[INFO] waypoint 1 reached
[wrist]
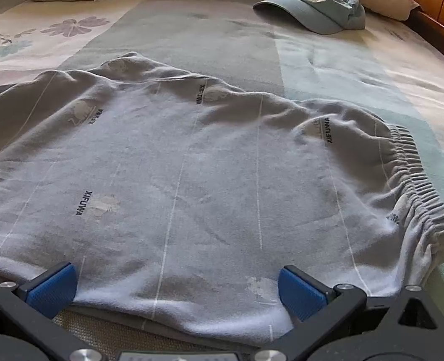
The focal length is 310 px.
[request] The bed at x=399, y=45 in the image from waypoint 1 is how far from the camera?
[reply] 54.4 centimetres
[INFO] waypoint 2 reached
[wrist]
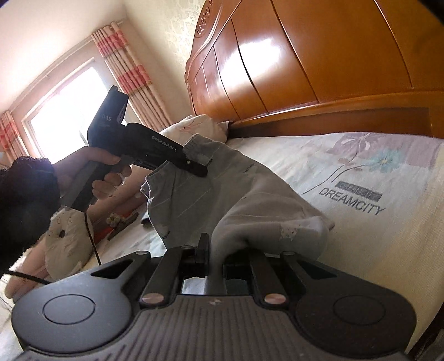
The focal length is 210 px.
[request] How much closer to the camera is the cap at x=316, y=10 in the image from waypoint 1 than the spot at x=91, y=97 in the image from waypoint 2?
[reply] 174.8 centimetres
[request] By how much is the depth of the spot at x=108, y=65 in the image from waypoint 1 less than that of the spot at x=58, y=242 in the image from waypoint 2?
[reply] 40.5 centimetres
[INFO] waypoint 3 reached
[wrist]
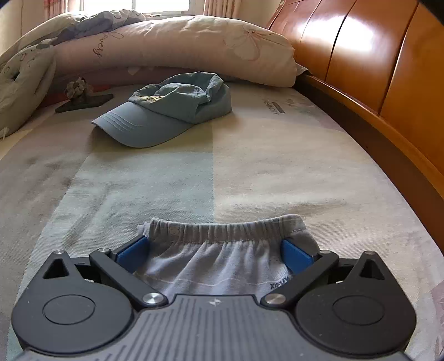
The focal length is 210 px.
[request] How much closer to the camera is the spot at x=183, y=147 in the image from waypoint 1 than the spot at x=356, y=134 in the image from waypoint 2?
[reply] 11.1 centimetres
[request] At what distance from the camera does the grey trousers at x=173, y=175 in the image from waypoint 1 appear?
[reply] 19.2 centimetres
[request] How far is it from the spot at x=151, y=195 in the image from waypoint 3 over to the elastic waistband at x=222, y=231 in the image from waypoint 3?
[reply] 11.1 centimetres
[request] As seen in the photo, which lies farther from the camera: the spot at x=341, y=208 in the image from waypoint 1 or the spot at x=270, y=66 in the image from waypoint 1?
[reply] The spot at x=270, y=66 in the image from waypoint 1
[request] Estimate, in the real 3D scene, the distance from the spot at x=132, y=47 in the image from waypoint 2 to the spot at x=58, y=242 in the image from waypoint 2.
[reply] 259.5 centimetres
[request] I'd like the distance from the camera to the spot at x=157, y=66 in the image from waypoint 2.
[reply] 225.9 centimetres
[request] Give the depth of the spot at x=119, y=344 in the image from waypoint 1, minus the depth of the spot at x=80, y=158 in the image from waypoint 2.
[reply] -11.5 centimetres
